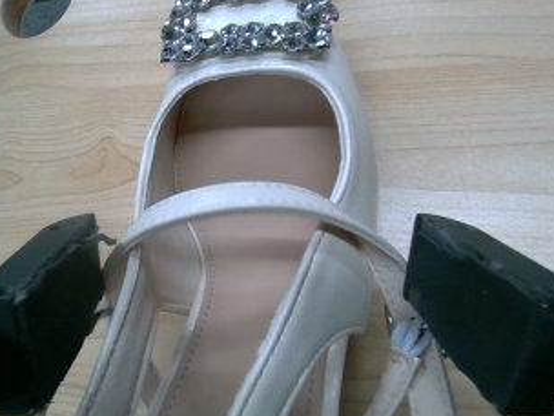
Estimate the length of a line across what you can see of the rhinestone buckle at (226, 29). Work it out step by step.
True span: about 5.4 cm
Edge pixels: (163, 29), (330, 29)
Span in pixels = 330 - 163 = 167 px
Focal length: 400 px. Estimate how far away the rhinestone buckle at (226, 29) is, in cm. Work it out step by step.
Distance = focal length * true span / span in pixels = 400 * 5.4 / 167 = 12.9 cm
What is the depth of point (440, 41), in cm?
14.9
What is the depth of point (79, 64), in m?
0.20
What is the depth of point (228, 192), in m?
0.08
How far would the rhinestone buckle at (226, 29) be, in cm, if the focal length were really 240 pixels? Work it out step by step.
Distance = focal length * true span / span in pixels = 240 * 5.4 / 167 = 7.8 cm
